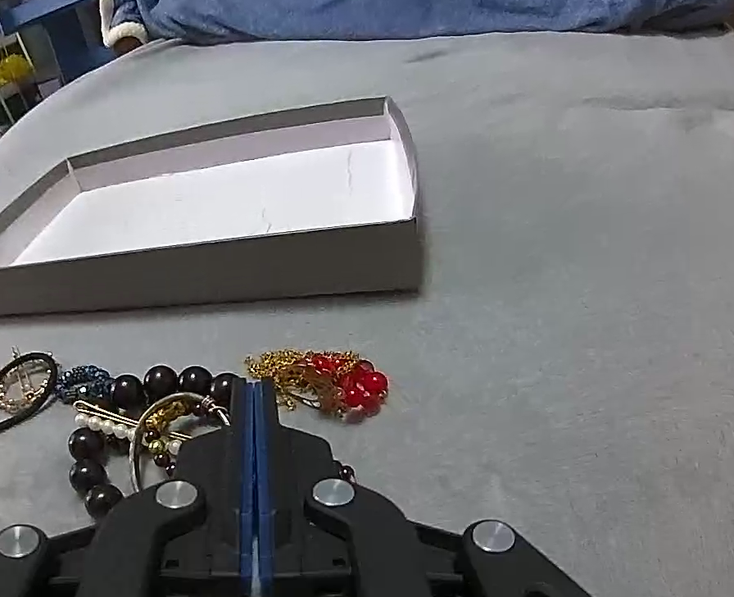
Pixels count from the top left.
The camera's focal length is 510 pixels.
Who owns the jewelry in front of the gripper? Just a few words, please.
Can't tell from the photo.
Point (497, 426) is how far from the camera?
175mm
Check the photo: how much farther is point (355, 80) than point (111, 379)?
352mm
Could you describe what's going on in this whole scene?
A black gripper with blue-lined jaws points at a pile of jewelry and accessories lying on a grey fabric surface. Behind the pile sits an open, shallow box with a white interior and nothing placed in it. A blue fabric is visible at the far edge.
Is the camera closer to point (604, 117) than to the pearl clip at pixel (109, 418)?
no
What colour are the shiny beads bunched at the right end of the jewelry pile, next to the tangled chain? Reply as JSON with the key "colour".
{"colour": "red"}
